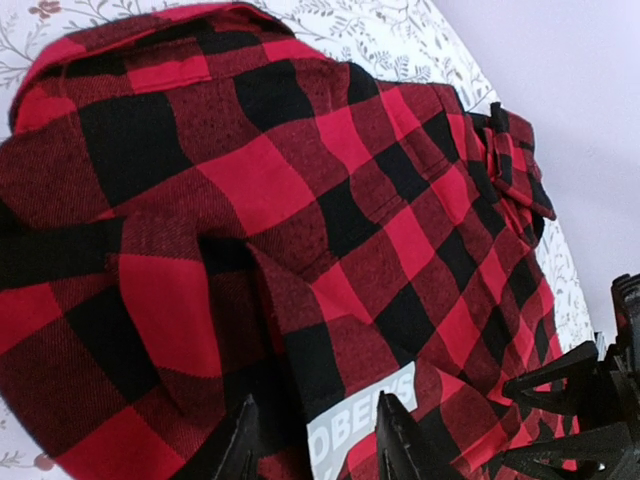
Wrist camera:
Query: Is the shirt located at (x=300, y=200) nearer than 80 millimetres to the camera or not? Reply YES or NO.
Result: NO
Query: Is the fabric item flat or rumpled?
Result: It is rumpled, with several folds.
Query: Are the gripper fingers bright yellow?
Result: No, they are black.
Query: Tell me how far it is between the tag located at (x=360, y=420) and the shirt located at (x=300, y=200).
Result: ~104 millimetres
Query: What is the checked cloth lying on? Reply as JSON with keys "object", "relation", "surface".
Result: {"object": "checked cloth", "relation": "on", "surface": "floral-patterned surface"}
